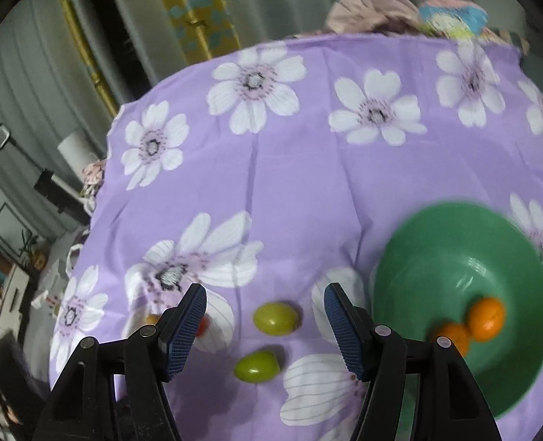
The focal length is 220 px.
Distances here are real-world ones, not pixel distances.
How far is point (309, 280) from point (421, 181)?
0.240m

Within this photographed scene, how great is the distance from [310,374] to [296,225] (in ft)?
0.604

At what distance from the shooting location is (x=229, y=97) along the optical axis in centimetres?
47.3

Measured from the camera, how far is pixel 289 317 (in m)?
0.198

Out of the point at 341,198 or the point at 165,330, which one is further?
the point at 341,198

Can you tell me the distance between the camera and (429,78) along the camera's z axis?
1.201 feet

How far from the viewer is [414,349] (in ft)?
0.208

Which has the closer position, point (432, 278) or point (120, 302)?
point (432, 278)

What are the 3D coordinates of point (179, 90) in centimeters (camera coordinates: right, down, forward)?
(-24.1, -34.7, 48.8)

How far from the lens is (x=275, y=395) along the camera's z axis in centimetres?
16.7

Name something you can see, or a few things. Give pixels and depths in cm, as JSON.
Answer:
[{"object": "green bowl", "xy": [451, 241], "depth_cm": 18.6}]

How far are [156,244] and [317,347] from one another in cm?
31.1

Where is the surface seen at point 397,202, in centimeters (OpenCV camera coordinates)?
(17.2, -2.6, 27.4)

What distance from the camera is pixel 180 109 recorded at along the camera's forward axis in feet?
1.636

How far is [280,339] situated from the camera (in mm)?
206

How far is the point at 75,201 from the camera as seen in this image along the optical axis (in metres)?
0.988

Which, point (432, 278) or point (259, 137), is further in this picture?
point (259, 137)

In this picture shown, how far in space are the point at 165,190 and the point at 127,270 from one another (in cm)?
22.1
